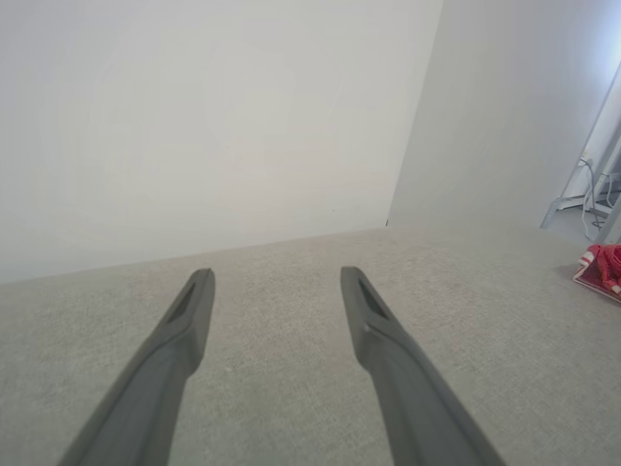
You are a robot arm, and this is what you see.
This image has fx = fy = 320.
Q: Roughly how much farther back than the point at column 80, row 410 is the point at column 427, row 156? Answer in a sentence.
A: Relative to the camera, the point at column 427, row 156 is deeper than the point at column 80, row 410 by 59.3 centimetres.
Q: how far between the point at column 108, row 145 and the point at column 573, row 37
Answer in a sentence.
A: Measured point to point, the point at column 108, row 145 and the point at column 573, row 37 are 117.3 centimetres apart.
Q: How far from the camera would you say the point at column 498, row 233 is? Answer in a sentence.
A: Judging by eye, the point at column 498, row 233 is 48.5 centimetres from the camera.
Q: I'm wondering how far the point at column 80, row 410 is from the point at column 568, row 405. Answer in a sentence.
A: The distance separating the point at column 568, row 405 and the point at column 80, row 410 is roughly 30.9 centimetres.
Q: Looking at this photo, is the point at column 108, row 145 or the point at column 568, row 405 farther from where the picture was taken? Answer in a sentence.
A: Depth comparison of the point at column 108, row 145 and the point at column 568, row 405: the farther is the point at column 108, row 145.
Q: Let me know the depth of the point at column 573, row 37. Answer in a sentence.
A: From the lens, the point at column 573, row 37 is about 87.4 centimetres away.
